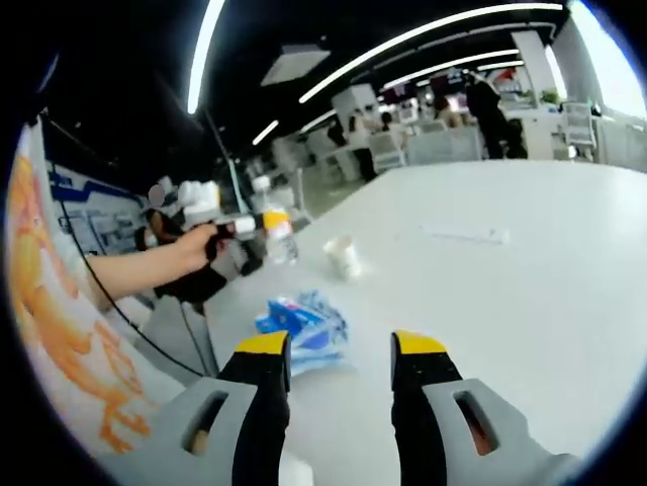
Q: Which has the lower depth value, the surface at x=387, y=58 or the surface at x=461, y=387? Use a full sentence.
A: Checking the surface at x=387, y=58 against the surface at x=461, y=387, the one with less depth is the surface at x=461, y=387.
Q: Is the surface at x=469, y=277 nearer than 49 centimeters to the camera or not? Yes or no?
A: yes
Q: Roughly how far is the surface at x=492, y=264 from the surface at x=387, y=58 in the actual scene? Use cm. Round it. Reply in plain English.
A: Straight-line distance, the surface at x=492, y=264 to the surface at x=387, y=58: 451 centimeters.
Q: Which object lies further away from the lens, the surface at x=280, y=246 or the surface at x=241, y=294? Use a full sentence.
A: As for the surface at x=280, y=246 and the surface at x=241, y=294, the farther away is the surface at x=241, y=294.
Q: Give the depth of the surface at x=492, y=264 relative to the camera. Use cm. Round it. Use a full sentence.
A: The surface at x=492, y=264 sits 32 centimeters from the camera.
Q: Give the depth of the surface at x=255, y=289 relative to the camera. Use cm. Round it. Use a full sentence.
A: The distance between the lens and the surface at x=255, y=289 is 61 centimeters.
